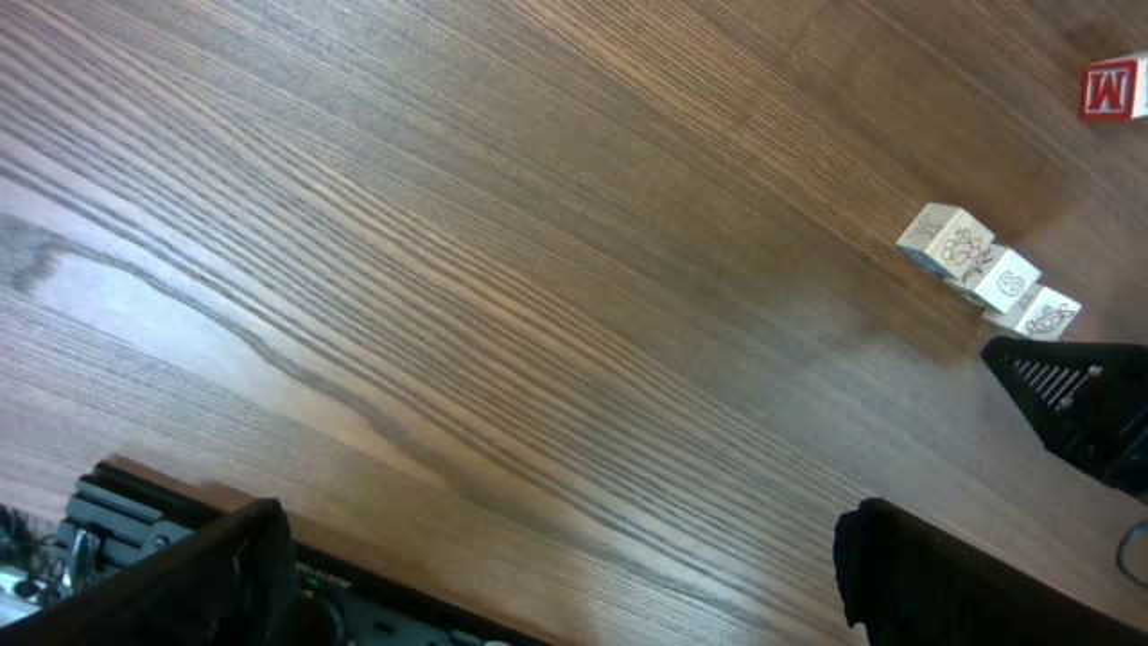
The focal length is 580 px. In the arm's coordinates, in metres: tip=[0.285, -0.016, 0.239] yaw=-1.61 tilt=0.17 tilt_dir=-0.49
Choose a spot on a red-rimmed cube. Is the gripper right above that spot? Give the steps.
Red-rimmed cube: pixel (1114, 83)
Spot straight below the gripper: (539, 253)
Gap right in the image ≈ 0.313 m
Gap up in the image ≈ 0.097 m
Image right, in the arm's axes = (cos(yaw), sin(yaw)) = (cos(-1.61), sin(-1.61)) = (-0.039, -0.999)
Image up, in the arm's axes = (-sin(yaw), cos(yaw)) = (0.999, -0.039)
Move = gap right × image right + gap up × image up = 0.313 × (-0.039, -0.999) + 0.097 × (0.999, -0.039) = (0.085, -0.316) m
Goal = tip + move = (0.285, -0.016) + (0.085, -0.316) = (0.370, -0.332) m
Distance to move = √(0.085² + (-0.316)²) = 0.327 m
Lined up (within 0.02 m)? 0.327 ≥ 0.02, so no
